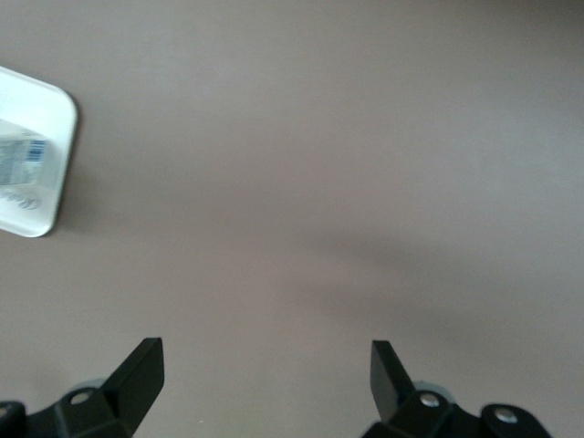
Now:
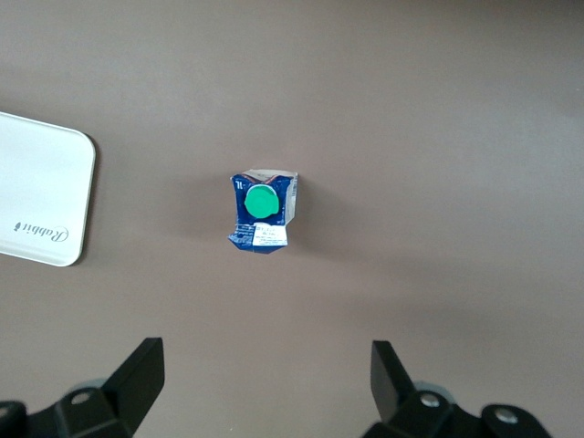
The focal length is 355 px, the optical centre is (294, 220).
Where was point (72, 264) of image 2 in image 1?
[42, 235]
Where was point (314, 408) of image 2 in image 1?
[290, 406]
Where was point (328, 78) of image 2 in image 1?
[344, 60]
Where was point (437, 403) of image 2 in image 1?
on the gripper
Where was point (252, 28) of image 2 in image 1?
out of view
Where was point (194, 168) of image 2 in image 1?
[187, 144]
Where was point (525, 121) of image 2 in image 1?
[548, 133]
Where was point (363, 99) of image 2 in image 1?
[380, 88]
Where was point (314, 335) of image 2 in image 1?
[298, 333]
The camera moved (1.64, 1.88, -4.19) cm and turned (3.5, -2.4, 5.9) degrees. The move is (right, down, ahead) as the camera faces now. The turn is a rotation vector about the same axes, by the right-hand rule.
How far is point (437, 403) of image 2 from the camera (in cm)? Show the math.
In image 1: it moves with the camera, so can't triangulate
Estimated depth ≈ 10.2 cm
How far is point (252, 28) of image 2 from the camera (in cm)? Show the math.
In image 1: out of view, so can't triangulate
Estimated depth ≈ 51.1 cm
